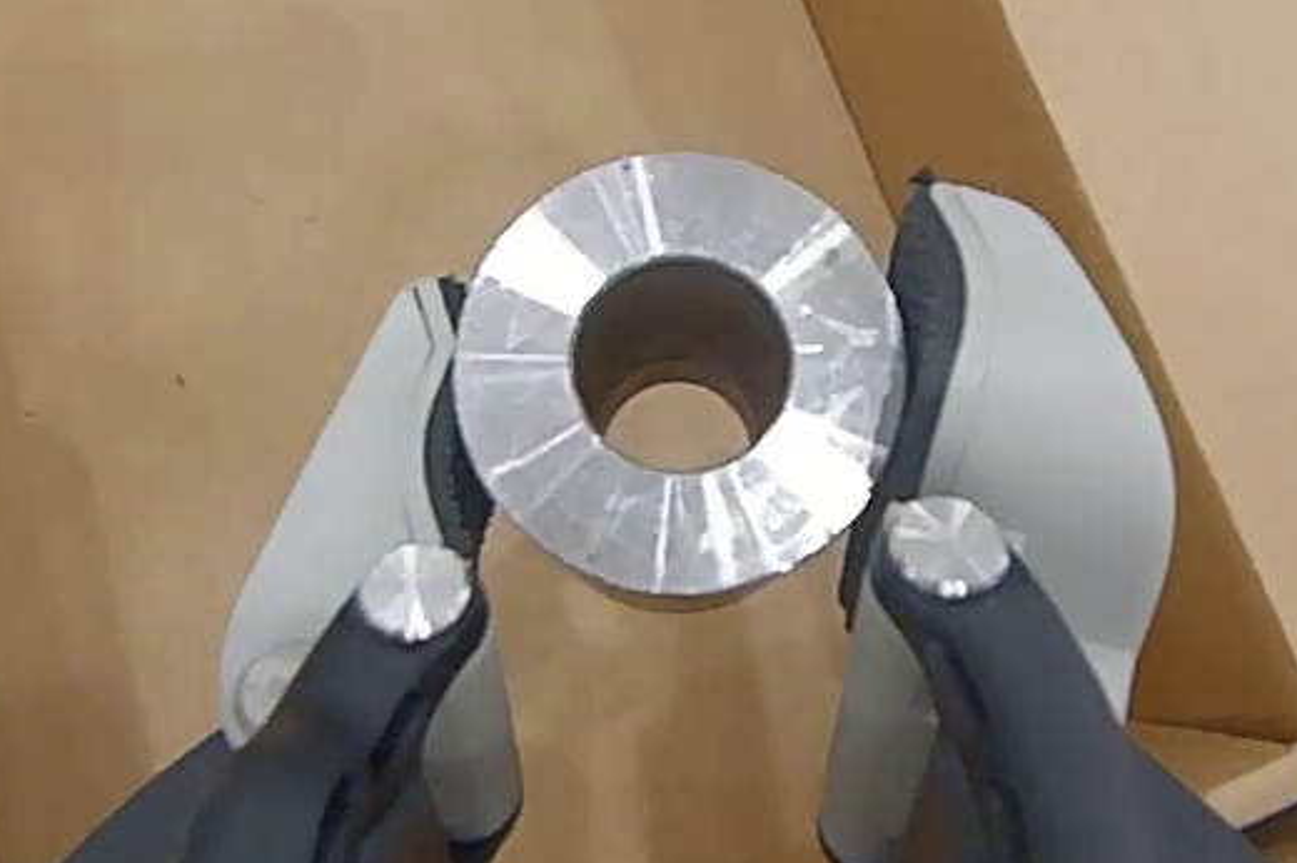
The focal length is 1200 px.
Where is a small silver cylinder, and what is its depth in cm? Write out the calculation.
Pixel: (724, 238)
Edges: (606, 587), (747, 163)
Size in pixels = sqrt((747 - 606)^2 + (587 - 163)^2) = 447 px
Physical size ≈ 4.2 cm
Distance = focal length * physical size / size in pixels = 1200 * 4.2 / 447 = 11.3 cm
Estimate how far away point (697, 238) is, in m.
0.113
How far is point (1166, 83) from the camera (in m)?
0.217
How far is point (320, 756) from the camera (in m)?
0.076
